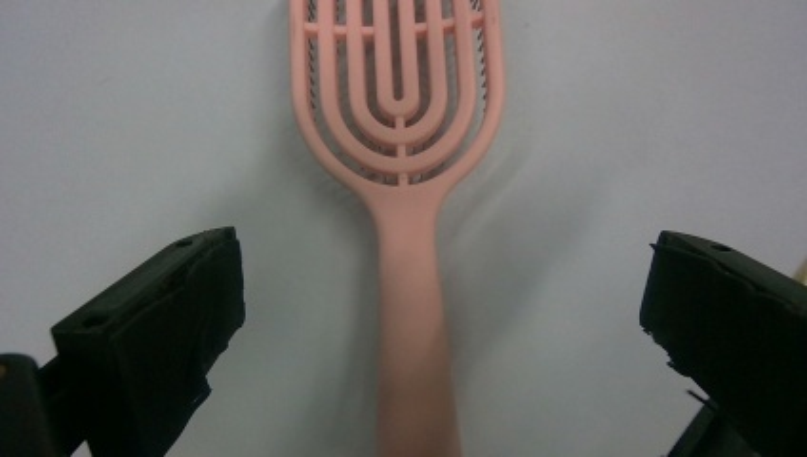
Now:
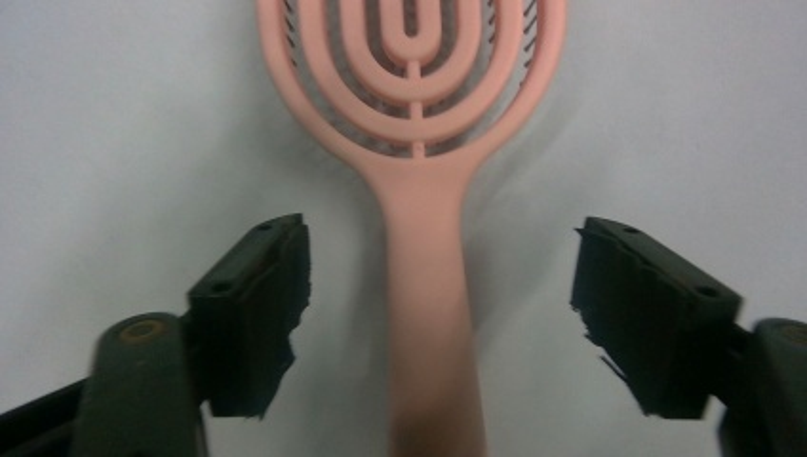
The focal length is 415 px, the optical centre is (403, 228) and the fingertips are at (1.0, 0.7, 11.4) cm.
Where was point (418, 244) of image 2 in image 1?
[402, 255]
